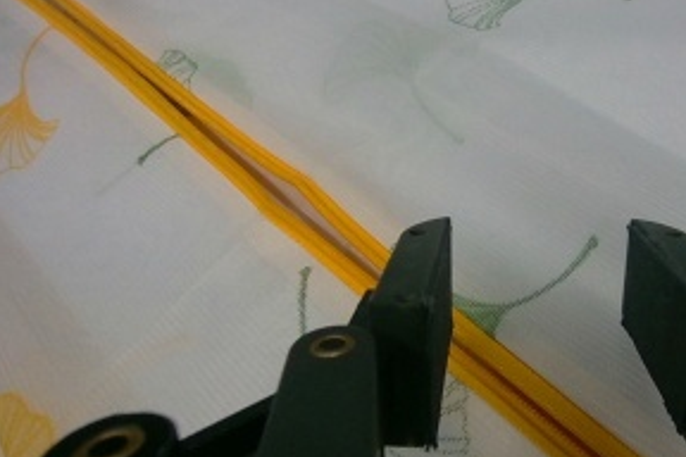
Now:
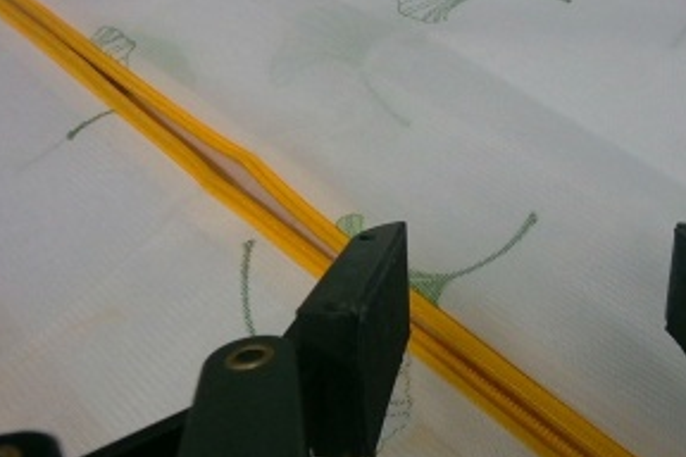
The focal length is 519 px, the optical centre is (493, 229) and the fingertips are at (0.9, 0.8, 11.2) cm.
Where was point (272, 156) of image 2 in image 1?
[326, 178]
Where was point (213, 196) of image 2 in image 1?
[271, 221]
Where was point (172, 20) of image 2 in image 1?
[230, 39]
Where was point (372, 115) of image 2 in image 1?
[425, 132]
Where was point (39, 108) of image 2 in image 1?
[112, 133]
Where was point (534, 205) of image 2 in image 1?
[594, 228]
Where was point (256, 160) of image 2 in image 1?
[310, 182]
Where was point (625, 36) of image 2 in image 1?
out of view
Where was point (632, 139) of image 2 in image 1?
out of view
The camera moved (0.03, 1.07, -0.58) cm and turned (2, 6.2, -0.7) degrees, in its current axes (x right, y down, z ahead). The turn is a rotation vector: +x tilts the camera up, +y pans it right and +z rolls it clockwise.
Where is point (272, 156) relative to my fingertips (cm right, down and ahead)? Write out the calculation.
Same point in image 1: (326, 178)
Lens distortion: small
Corrected for the turn = (326, 178) rotated by (-2, -6.2, 0.7) degrees = (263, 192)
Disparity in y = 192 - 156 = 36 px
Pixels from centre = 192 - 229 = -37 px
Depth = (focal length · move down - pixels from centre · move ahead) / disparity = (519 · 1.07 - (-37) · (-0.58)) / 36 = (555.33 - 21.46) / 36 = 533.87 / 36 = 14.8 cm
Right of the camera = (x - centre x) · depth / focal length = (272 - 493) · 14.8 / 519 = -6.3 cm
Down from the camera = (y - centre y) · depth / focal length = (156 - 229) · 14.8 / 519 = -2.1 cm
Offset = (right, down, depth) - fingertips = (-6.3, -2.1, 14.8) - (0.9, 0.8, 11.2) = (-7.2, -2.9, 3.6) cm
Would closing now pinch that exact spot? no
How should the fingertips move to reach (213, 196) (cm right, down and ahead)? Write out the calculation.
Same point in image 1: (271, 221)
Lens distortion: small
Corrected for the turn = (271, 221) rotated by (-2, -6.2, 0.7) degrees = (201, 236)
Disparity in y = 236 - 196 = 40 px
Pixels from centre = 236 - 229 = 7 px
Depth = (focal length · move down - pixels from centre · move ahead) / disparity = (519 · 1.07 - 7 · (-0.58)) / 40 = (555.33 - (-4.06)) / 40 = 559.39 / 40 = 14.0 cm
Right of the camera = (x - centre x) · depth / focal length = (213 - 493) · 14.0 / 519 = -7.6 cm
Down from the camera = (y - centre y) · depth / focal length = (196 - 229) · 14.0 / 519 = -0.9 cm
Offset = (right, down, depth) - fingertips = (-7.6, -0.9, 14.0) - (0.9, 0.8, 11.2) = (-8.5, -1.7, 2.8) cm
Would closing now pinch that exact spot? no
